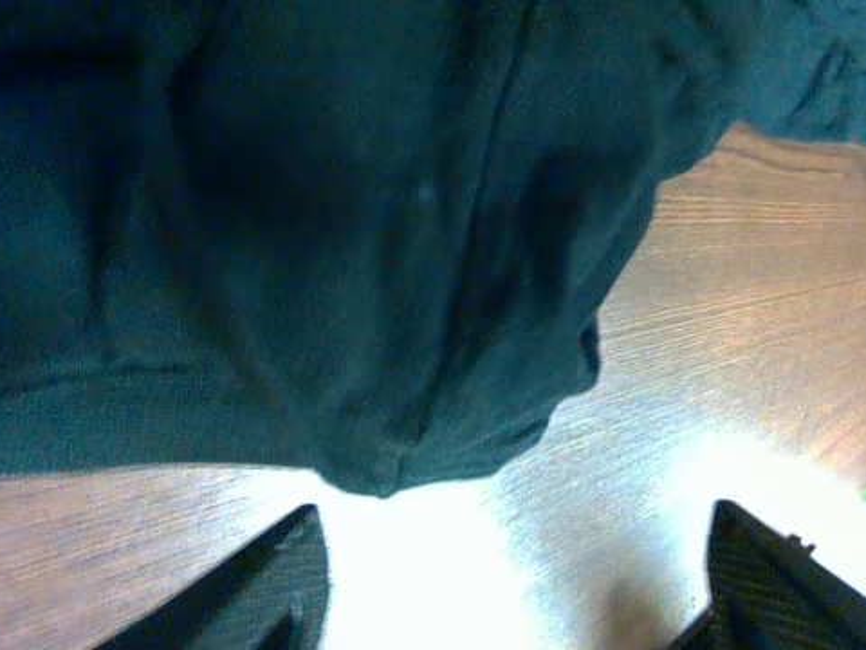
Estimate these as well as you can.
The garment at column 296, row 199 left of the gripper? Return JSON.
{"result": true}
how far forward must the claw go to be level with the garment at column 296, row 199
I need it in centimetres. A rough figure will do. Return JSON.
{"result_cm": 2}
